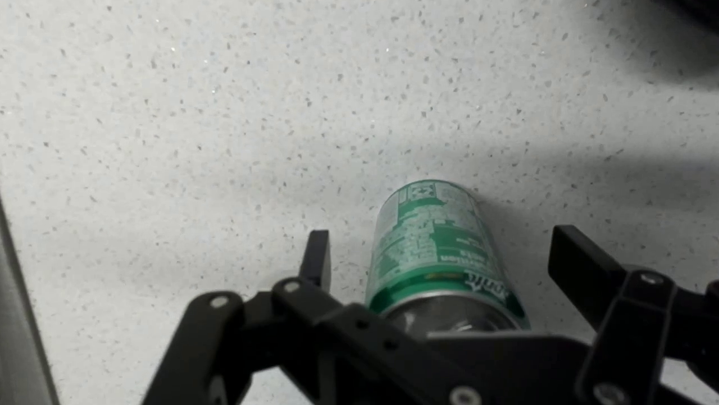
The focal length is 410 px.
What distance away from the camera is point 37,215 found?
0.247 m

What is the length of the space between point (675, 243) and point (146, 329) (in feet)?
1.048

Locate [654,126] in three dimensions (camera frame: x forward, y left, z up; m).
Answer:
(0.196, -0.139, 0.034)

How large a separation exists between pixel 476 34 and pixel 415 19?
0.094ft

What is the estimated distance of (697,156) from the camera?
20.0cm

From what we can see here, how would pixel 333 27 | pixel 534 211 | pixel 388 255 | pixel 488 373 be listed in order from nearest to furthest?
pixel 488 373 → pixel 388 255 → pixel 333 27 → pixel 534 211

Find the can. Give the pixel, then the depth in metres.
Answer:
[435, 244], 0.145 metres

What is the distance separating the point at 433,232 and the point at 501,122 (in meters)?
0.081

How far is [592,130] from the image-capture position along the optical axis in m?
0.200

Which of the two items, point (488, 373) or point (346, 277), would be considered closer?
point (488, 373)

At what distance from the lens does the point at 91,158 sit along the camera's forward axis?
0.753ft

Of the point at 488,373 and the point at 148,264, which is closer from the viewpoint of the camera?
the point at 488,373

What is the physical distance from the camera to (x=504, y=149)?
20.7 centimetres

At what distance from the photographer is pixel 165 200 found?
0.235 m

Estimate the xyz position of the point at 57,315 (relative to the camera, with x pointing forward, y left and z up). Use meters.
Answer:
(0.274, 0.204, -0.079)

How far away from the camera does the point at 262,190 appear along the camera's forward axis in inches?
8.94

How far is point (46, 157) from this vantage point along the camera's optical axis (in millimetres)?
232
